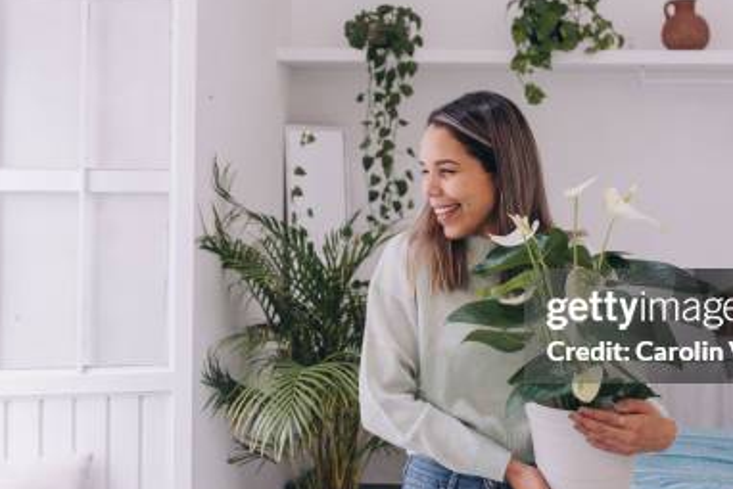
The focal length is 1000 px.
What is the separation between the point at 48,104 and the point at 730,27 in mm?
2898

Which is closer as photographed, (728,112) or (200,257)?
(200,257)

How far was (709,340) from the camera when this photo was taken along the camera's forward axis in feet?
4.35

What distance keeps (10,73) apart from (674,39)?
2.57 metres

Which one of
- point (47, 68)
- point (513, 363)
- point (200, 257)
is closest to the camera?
point (513, 363)

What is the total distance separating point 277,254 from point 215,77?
56cm

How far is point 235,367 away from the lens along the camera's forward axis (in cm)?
326

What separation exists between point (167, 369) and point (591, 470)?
147 centimetres

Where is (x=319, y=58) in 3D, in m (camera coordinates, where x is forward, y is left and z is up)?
(3.94, 0.19, 0.74)

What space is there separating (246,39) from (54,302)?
129cm

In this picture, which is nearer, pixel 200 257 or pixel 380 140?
pixel 200 257

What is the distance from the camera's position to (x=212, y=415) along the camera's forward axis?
2.96m

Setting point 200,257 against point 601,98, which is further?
point 601,98

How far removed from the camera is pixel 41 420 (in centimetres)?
248

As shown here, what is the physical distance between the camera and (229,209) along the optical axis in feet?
10.2

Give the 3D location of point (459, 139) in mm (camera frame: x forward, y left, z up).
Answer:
(1422, -133, 151)

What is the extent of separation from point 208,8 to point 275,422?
3.86ft

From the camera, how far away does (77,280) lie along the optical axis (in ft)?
7.97

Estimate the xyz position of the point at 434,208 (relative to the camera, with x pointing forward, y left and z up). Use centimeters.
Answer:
(145, -10, 5)

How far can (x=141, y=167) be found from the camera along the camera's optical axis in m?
2.47

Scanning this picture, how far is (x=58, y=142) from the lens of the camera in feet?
7.92

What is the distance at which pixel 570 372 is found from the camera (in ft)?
3.94

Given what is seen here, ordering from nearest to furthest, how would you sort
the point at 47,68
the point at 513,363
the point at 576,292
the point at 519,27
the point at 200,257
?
1. the point at 576,292
2. the point at 513,363
3. the point at 47,68
4. the point at 200,257
5. the point at 519,27
